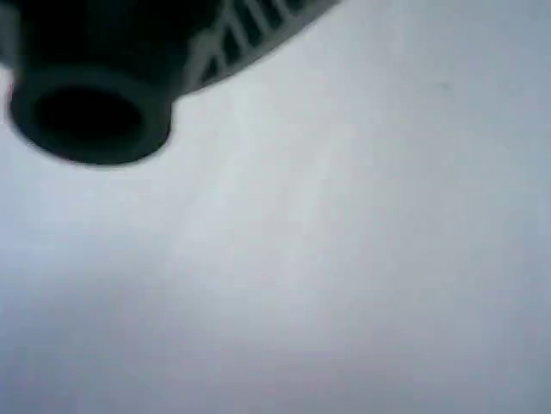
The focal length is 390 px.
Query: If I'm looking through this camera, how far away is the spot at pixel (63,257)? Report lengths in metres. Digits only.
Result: 0.196
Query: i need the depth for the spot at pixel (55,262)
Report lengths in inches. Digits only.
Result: 7.8
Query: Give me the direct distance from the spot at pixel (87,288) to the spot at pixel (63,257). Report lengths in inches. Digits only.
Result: 0.8
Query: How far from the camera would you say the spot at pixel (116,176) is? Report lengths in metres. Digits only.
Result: 0.180
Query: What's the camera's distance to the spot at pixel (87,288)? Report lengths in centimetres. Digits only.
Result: 20.2
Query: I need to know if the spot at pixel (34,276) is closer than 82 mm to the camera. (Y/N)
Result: N
